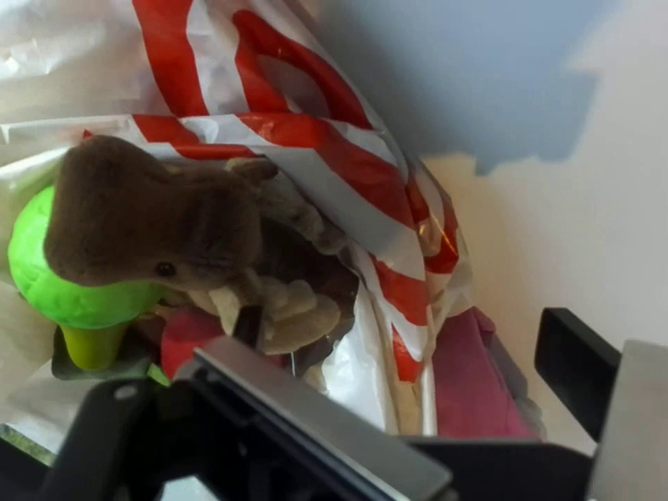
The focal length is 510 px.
[request] Tell me the distance from the viewpoint to the bright green creased ball at pixel (33, 264).
1. 17.8 in
2. 9.4 in
3. 33.9 in
[reply] 2
[request] Compute the depth difference, the spot at pixel (59, 97) minus the brown plush moose at pixel (152, 215).
1. 2.2 in
2. 4.6 in
[reply] 1
[request] Find the distance between the spot at pixel (17, 332) and the camera.
1. 11.9 in
2. 25.7 in
[reply] 1
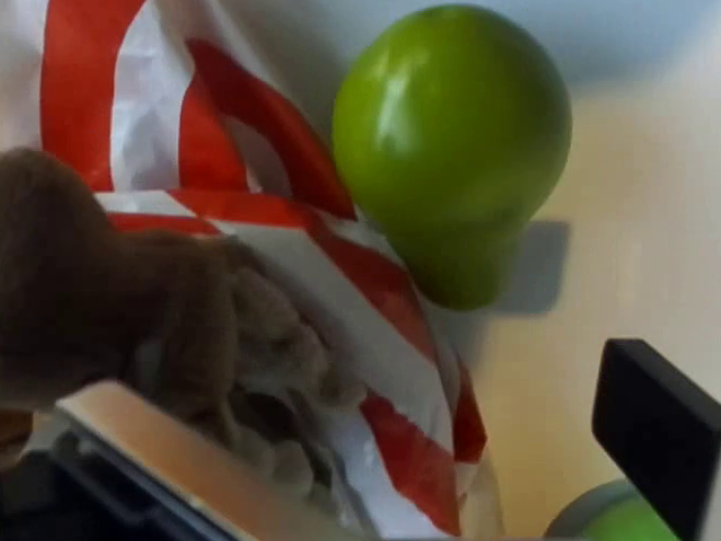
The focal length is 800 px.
[request] Tell me the distance from the viewpoint to the pear at pixel (456, 131).
1. 16.5 in
2. 8.5 in
[reply] 2
[request] Compute the depth difference, the spot at pixel (582, 388) minus the spot at pixel (220, 151).
1. 2.2 in
2. 6.0 in
3. 3.6 in
4. 10.0 in
[reply] 3
[request] Find the distance between the spot at pixel (524, 363) and the camera.
1. 6.8 in
2. 11.9 in
[reply] 2
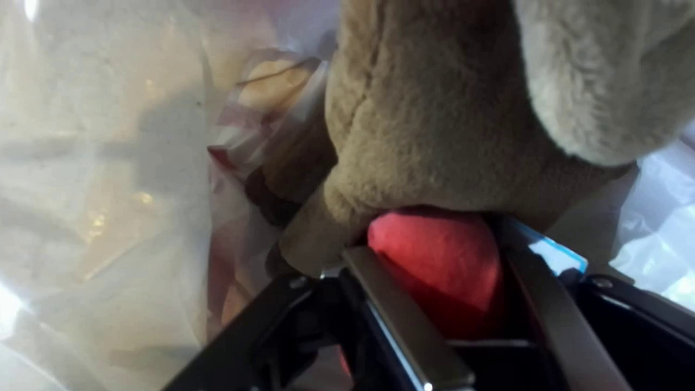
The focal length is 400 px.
[request] Tell me the distance from the viewpoint to the bag at pixel (108, 162).
1. 8.9 in
2. 15.2 in
3. 5.2 in
[reply] 3
[request] Compute the depth difference, the spot at pixel (317, 73) minus the red plushie at pixel (444, 266).
1. 2.2 in
2. 1.5 in
[reply] 1
[request] Find the distance between the moose at pixel (444, 114) and the camera.
1. 3.6 in
2. 1.8 in
3. 7.3 in
4. 0.9 in
[reply] 1
